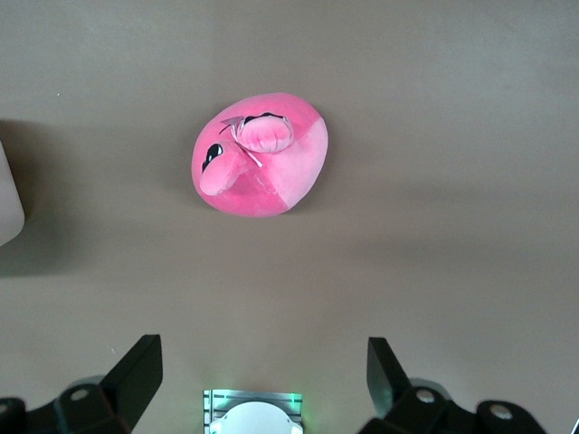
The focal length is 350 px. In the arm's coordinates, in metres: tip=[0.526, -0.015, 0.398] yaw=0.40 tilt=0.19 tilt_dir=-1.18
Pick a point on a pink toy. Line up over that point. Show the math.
Pink toy: at (260, 153)
Where the gripper would land: (280, 201)
Offset right in the picture ≈ -0.020 m
Offset up in the picture ≈ 0.060 m
Picture right, in the arm's axes = (cos(yaw), sin(yaw)) = (cos(0.40), sin(0.40)) = (0.921, 0.389)
Picture up, in the arm's axes = (-sin(yaw), cos(yaw)) = (-0.389, 0.921)
Move = offset right × picture right + offset up × picture up = -0.020 × (0.921, 0.389) + 0.060 × (-0.389, 0.921) = (-0.042, 0.047) m
New position = tip + move = (0.526, -0.015) + (-0.042, 0.047) = (0.484, 0.032) m
Distance to move = √((-0.042)² + 0.047²) = 0.063 m
Lined up to begin with (within 0.02 m)? 0.063 ≥ 0.02, so no
